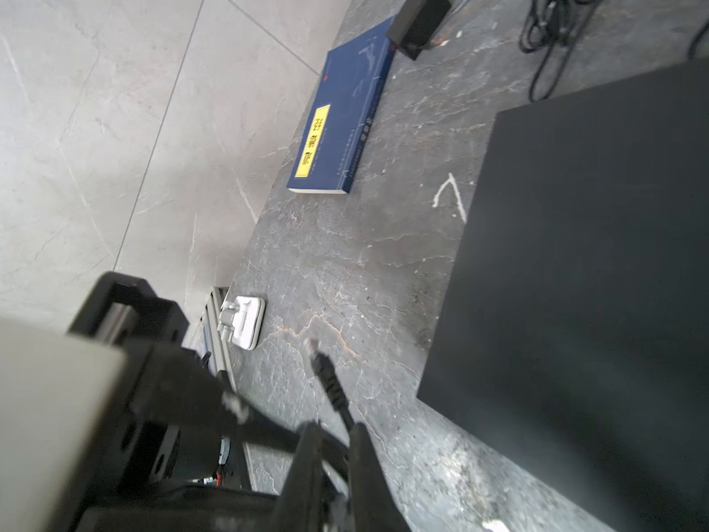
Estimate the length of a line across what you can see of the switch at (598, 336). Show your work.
True size ≈ 15.7 cm
Opposite edges: (560, 492), (665, 68)
Apparent size = √((665 − 560)² + (492 − 68)²) = 437 px
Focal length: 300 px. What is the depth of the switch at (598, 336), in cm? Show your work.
Distance = focal length × true size ÷ apparent size = 300 × 15.7 ÷ 437 = 10.8 cm
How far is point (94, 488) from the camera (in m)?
0.085
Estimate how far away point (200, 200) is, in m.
0.558
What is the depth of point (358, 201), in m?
0.301
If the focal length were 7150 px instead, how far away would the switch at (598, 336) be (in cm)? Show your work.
Distance = focal length × true size ÷ apparent size = 7150 × 15.7 ÷ 437 = 256.9 cm
